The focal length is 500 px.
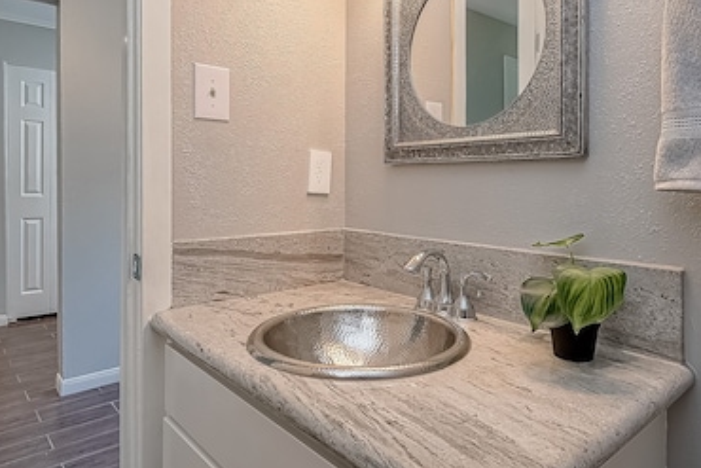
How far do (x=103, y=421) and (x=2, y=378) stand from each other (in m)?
0.89

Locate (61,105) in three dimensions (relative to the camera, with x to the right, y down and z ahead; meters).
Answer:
(-1.46, -0.66, 2.53)

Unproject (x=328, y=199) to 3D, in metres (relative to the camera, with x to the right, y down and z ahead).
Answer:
(-0.06, -0.11, 1.44)

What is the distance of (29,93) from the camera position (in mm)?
3806

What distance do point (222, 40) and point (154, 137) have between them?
0.29m

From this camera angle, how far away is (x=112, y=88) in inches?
105

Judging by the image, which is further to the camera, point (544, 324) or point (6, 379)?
point (6, 379)

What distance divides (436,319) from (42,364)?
9.40 ft

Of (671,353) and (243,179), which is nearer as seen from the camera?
(671,353)

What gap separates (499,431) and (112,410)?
2.37m

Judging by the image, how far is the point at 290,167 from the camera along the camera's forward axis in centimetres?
136

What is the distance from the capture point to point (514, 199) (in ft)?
3.40

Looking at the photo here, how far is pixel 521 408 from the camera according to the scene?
0.67 meters

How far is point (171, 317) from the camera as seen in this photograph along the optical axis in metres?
1.11

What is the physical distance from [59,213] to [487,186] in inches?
93.5

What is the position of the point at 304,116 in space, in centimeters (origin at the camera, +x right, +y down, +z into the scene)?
(-13, -33, 136)

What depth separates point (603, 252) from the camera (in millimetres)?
897

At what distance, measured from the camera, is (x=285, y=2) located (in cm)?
129

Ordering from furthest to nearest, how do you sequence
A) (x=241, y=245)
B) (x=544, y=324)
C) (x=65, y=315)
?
(x=65, y=315) > (x=241, y=245) > (x=544, y=324)

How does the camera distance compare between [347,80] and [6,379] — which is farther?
[6,379]

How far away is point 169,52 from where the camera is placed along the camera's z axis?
112 cm

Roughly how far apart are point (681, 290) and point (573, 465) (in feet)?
1.38

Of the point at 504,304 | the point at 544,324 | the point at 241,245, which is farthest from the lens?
the point at 241,245
